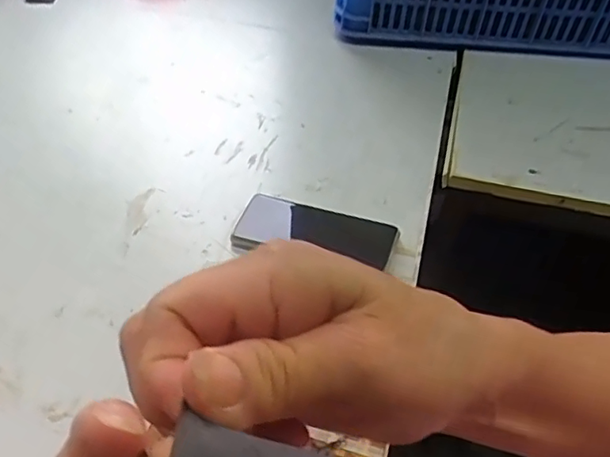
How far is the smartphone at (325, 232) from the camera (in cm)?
57.4
